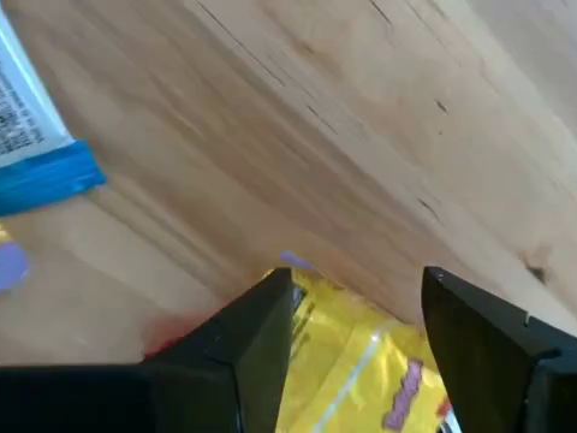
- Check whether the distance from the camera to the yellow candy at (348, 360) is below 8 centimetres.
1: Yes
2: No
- 2
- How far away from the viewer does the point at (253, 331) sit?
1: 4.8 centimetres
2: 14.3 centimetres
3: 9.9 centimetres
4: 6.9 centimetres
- 4
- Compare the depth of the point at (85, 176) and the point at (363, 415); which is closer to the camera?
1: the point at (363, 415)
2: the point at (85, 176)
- 2
